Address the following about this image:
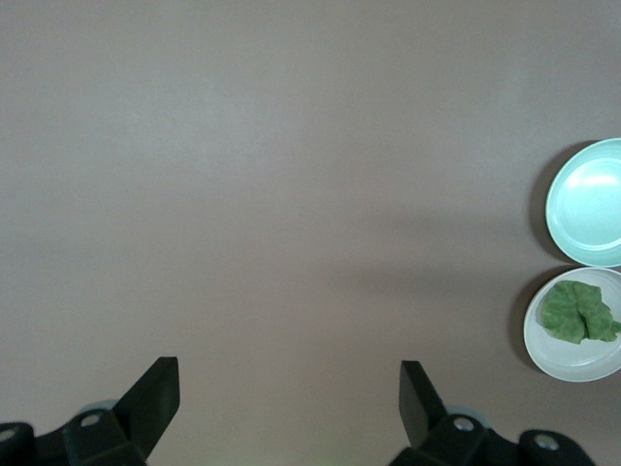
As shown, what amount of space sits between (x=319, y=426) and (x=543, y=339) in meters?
0.415

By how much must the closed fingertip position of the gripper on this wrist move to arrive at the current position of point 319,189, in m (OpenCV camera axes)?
(0.020, -0.137, 0.434)

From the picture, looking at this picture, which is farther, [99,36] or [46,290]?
[46,290]

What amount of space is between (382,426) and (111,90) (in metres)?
0.721

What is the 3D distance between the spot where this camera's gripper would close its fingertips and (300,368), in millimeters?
517

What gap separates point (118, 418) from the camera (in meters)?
0.114

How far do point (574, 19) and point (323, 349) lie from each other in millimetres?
636

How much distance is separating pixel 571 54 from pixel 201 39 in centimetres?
55.4

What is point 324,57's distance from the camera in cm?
56.3

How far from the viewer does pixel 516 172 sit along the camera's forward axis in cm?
58.8

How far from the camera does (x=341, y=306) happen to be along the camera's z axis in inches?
24.90

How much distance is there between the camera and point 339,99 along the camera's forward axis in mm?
573

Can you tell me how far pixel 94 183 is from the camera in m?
0.602

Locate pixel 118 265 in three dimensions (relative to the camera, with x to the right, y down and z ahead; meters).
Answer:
(-0.326, 0.047, 0.626)

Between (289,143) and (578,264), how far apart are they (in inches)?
20.11

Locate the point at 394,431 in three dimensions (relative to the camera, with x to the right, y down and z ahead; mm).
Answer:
(146, 350, 673)

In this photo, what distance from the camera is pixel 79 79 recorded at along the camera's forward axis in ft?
1.881

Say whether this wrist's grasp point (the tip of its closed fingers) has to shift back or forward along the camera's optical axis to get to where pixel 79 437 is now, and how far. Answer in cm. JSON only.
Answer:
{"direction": "back", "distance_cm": 6.5}

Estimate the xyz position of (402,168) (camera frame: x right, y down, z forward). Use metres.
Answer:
(0.139, -0.108, 0.590)

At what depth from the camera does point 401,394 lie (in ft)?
0.474

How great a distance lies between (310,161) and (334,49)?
170 mm

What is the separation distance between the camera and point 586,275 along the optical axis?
60.1 centimetres

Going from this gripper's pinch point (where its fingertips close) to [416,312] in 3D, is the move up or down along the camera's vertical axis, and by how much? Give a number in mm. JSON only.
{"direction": "down", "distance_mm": 64}

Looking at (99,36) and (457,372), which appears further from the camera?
(457,372)
